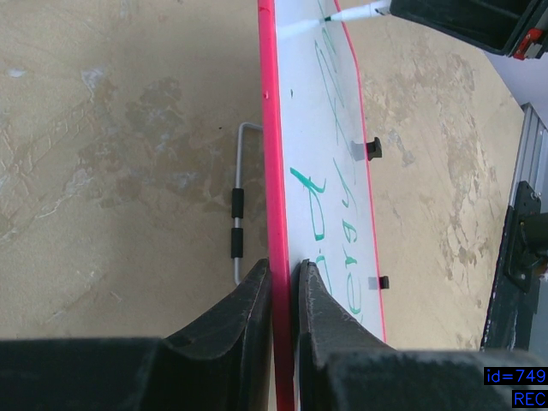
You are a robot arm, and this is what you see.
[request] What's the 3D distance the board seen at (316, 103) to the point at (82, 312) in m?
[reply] 0.209 metres.
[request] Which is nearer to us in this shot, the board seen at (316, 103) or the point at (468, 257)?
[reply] The board seen at (316, 103).
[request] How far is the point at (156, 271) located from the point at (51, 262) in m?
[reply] 0.068 metres.
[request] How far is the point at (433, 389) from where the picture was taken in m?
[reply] 0.030 metres.
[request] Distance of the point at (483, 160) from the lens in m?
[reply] 0.589 metres.
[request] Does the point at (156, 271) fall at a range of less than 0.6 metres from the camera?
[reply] Yes.
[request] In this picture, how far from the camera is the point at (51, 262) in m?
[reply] 0.256 metres.
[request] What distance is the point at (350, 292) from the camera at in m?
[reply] 0.234 metres.
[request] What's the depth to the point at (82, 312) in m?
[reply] 0.260 metres.
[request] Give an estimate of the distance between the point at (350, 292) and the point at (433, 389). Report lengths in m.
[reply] 0.211 metres.
